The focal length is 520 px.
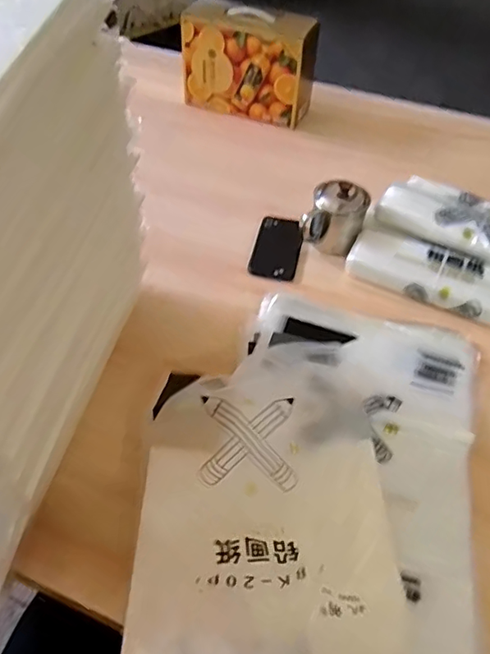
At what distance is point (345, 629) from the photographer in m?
0.420

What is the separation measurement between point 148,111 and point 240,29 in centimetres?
23.3

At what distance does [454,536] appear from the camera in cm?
56.9

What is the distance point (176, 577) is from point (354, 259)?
525 millimetres

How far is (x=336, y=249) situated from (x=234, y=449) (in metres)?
0.418

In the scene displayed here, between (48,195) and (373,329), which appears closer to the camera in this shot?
(48,195)

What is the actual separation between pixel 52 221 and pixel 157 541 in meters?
0.314

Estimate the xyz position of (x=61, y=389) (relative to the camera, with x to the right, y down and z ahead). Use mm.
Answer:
(-185, 62, 525)

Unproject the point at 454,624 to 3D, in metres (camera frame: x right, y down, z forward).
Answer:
(0.206, 0.292, 0.516)

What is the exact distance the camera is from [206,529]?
20.18 inches

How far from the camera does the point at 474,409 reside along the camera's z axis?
0.687m

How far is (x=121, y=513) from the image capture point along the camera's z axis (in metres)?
0.536

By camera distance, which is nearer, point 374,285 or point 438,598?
point 438,598

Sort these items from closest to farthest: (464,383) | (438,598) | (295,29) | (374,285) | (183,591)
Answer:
(183,591), (438,598), (464,383), (374,285), (295,29)

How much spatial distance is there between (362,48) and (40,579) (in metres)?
2.702

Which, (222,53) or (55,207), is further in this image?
(222,53)

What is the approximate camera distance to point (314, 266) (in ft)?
2.755

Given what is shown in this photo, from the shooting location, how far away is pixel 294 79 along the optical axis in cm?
101.2

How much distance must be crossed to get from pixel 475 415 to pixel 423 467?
0.118m

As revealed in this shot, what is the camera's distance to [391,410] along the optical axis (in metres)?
0.656

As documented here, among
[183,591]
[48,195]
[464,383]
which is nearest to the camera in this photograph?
[48,195]

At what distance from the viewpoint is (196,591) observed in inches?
18.66

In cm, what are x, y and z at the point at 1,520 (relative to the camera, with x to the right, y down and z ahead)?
(-20.5, 16.2, 43.6)
